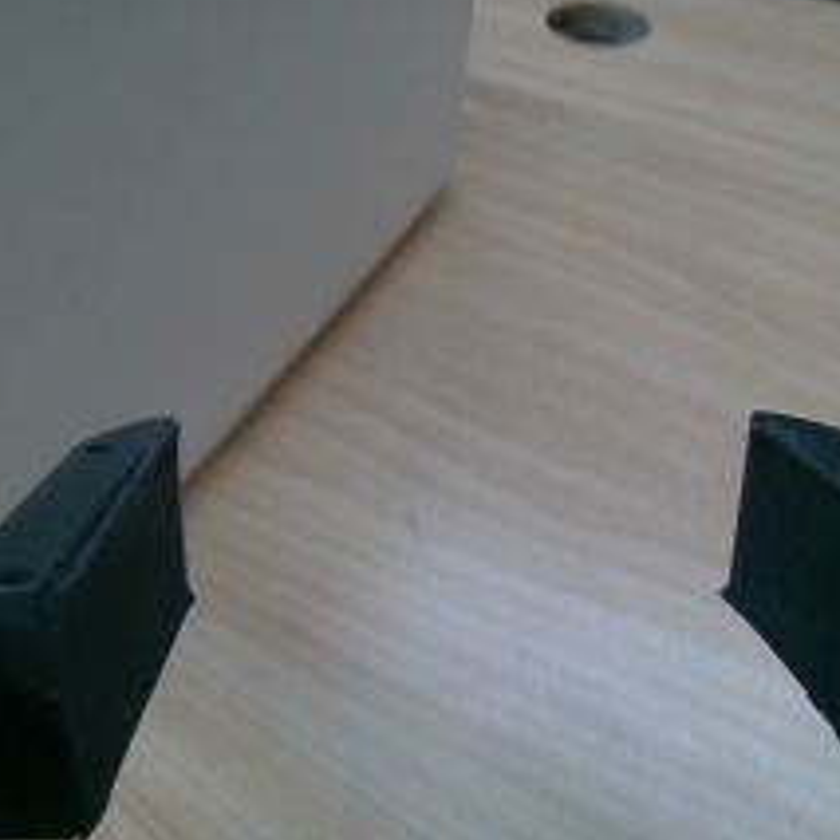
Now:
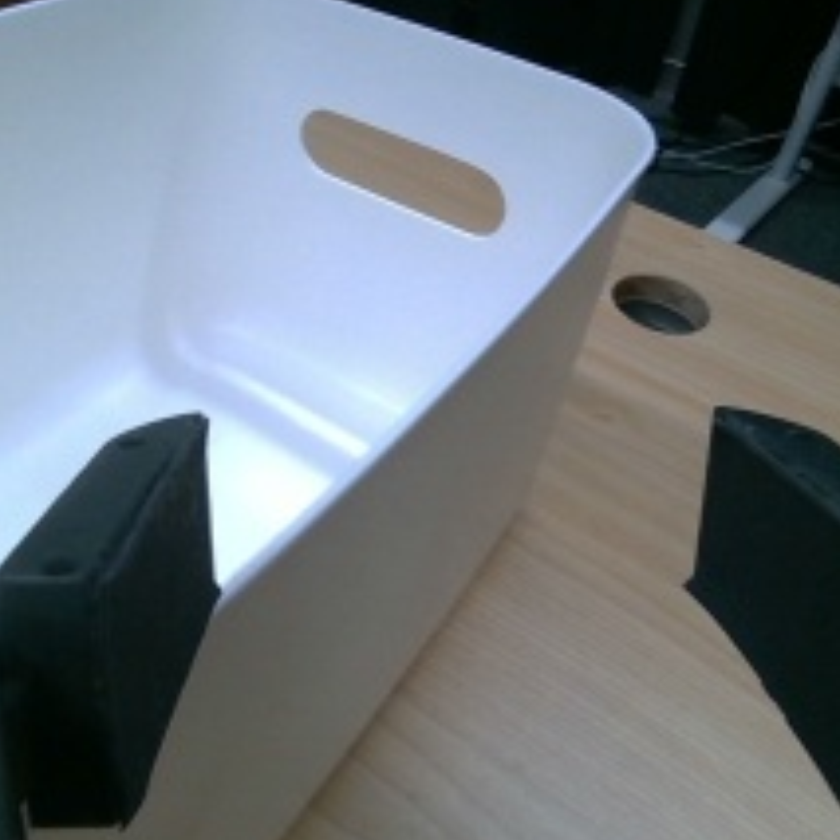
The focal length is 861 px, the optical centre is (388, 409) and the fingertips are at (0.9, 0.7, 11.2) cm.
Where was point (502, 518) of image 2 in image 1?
[420, 199]
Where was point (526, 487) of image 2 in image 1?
[448, 175]
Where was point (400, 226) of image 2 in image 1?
out of view
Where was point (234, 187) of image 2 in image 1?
out of view
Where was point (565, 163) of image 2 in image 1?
out of view
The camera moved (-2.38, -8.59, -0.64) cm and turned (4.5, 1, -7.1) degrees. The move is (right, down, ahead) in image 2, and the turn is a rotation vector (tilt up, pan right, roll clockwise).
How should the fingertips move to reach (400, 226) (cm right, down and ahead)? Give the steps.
Match in image 1: out of view, so can't triangulate
Depth by eye ≈ 30.9 cm
Right of the camera = (x − centre x) × depth ÷ focal length = (400 − 388) × 30.9 ÷ 861 = 0.4 cm
Down from the camera = (y − centre y) × depth ÷ focal length = (226 − 409) × 30.9 ÷ 861 = -6.6 cm
From the fingertips = (right, down, depth) − fingertips = (0.4, -6.6, 30.9) − (0.9, 0.7, 11.2) = (-0.5, -7.3, 19.7) cm
Would closing now pinch that exact spot? no
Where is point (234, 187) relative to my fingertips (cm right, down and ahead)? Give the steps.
Match in image 1: out of view, so can't triangulate
Depth by eye ≈ 33.2 cm
Right of the camera = (x − centre x) × depth ÷ focal length = (234 − 388) × 33.2 ÷ 861 = -5.9 cm
Down from the camera = (y − centre y) × depth ÷ focal length = (187 − 409) × 33.2 ÷ 861 = -8.6 cm
From the fingertips = (right, down, depth) − fingertips = (-5.9, -8.6, 33.2) − (0.9, 0.7, 11.2) = (-6.8, -9.3, 22.0) cm
Would closing now pinch that exact spot? no
